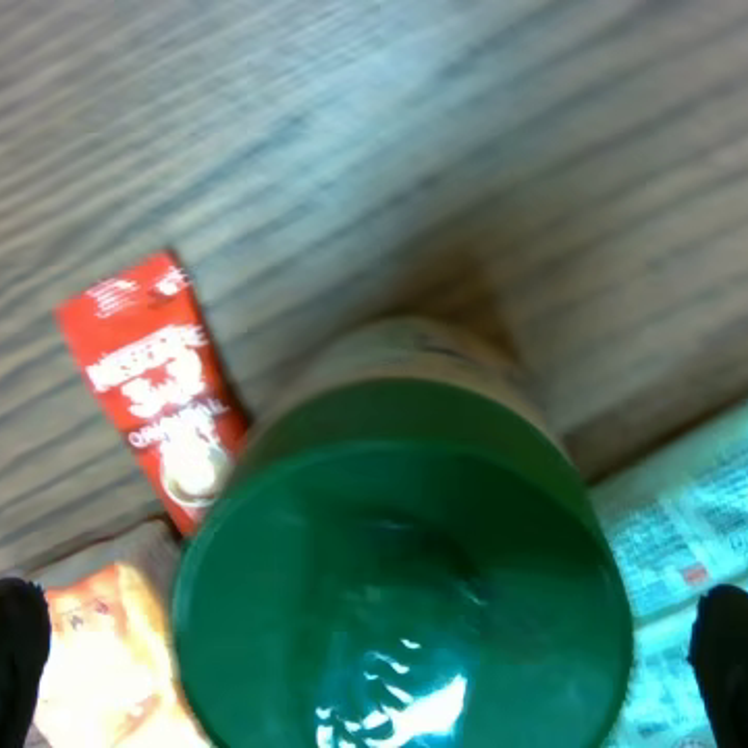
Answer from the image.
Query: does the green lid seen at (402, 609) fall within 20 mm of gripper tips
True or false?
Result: true
